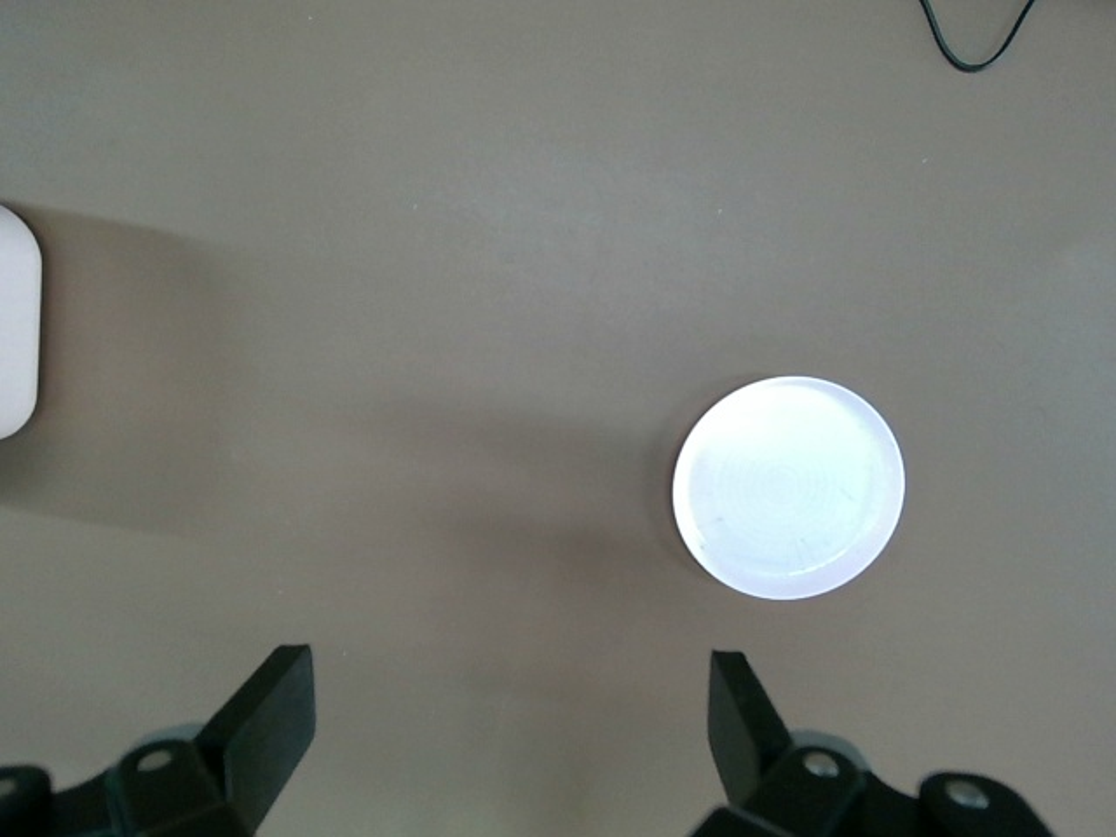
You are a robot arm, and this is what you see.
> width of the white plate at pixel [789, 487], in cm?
18.7 cm
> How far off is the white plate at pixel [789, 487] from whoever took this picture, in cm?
55.7 cm
